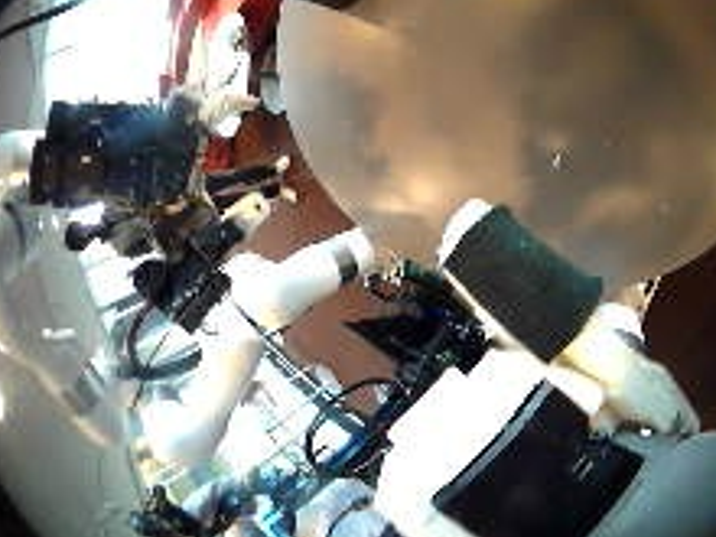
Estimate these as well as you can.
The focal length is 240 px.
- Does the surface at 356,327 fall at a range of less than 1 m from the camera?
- Yes.
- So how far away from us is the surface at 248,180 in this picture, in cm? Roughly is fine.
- Approx. 179 cm.
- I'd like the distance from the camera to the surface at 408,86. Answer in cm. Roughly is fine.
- Approx. 29 cm.
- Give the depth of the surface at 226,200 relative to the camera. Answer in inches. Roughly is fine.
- Approx. 67 in.
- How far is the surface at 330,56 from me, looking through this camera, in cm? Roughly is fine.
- Approx. 35 cm.
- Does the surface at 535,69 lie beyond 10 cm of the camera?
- Yes.
